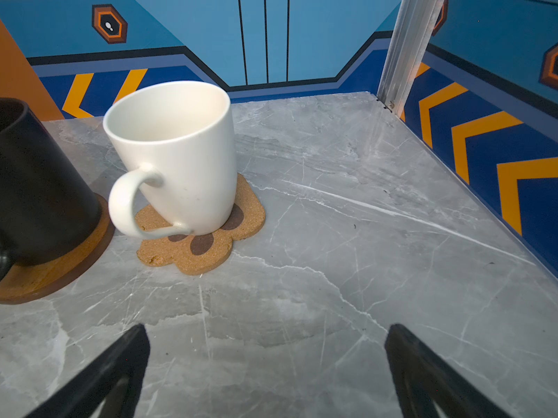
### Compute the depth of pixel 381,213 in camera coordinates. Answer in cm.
Roughly 24.0 cm from the viewpoint.

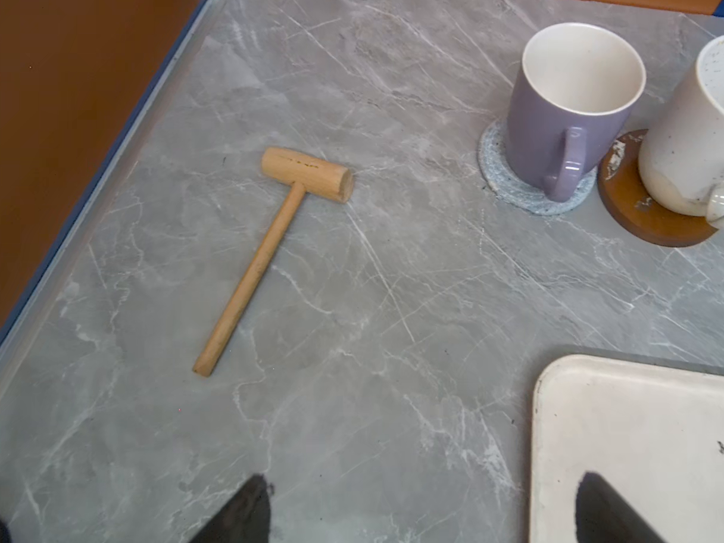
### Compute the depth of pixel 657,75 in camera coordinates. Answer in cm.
Roughly 36.8 cm from the viewpoint.

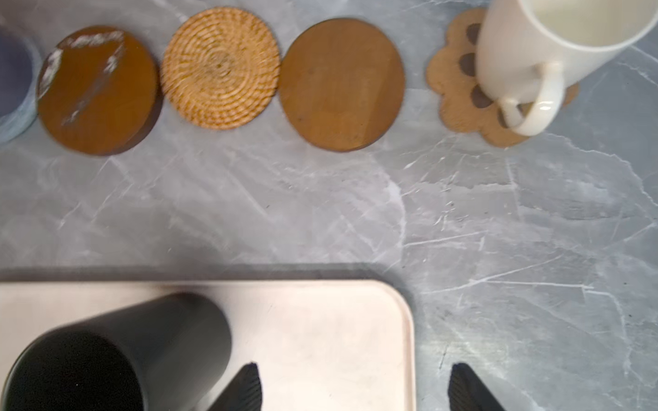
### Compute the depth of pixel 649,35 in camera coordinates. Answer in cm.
Roughly 24.2 cm from the viewpoint.

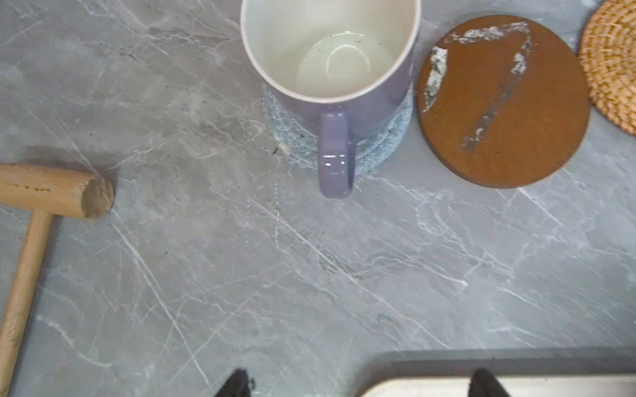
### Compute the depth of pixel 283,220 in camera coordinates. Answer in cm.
Roughly 26.9 cm from the viewpoint.

